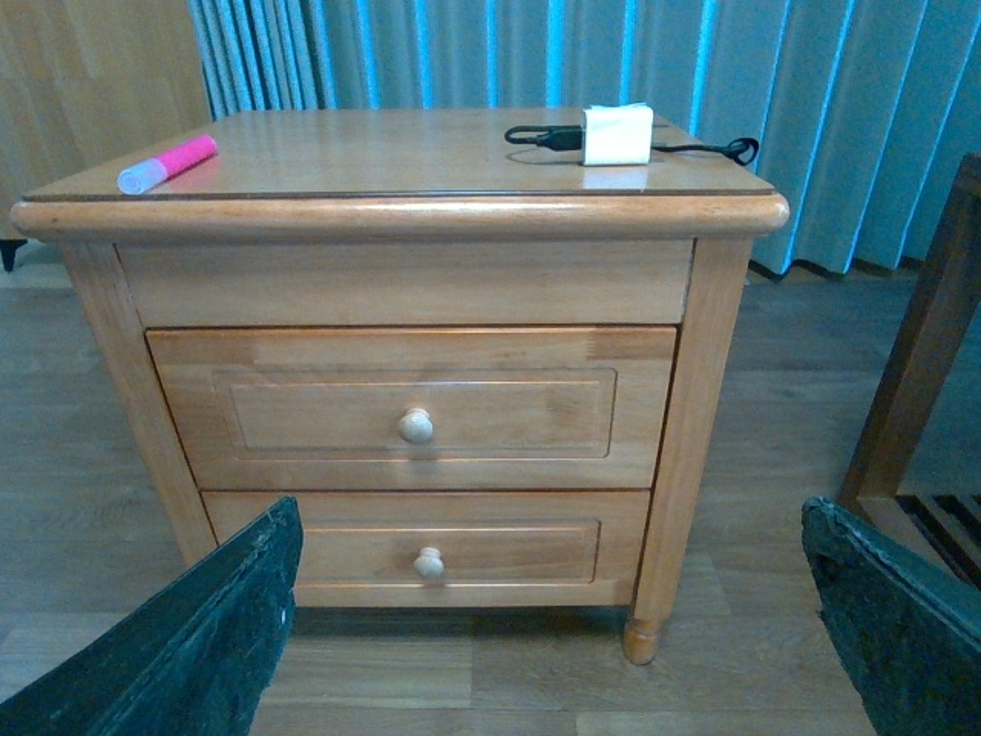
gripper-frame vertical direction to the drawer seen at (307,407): down
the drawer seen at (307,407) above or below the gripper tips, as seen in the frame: above
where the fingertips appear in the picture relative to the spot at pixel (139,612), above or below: above
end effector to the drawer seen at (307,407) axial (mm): 302
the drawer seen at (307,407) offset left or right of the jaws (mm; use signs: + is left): 145
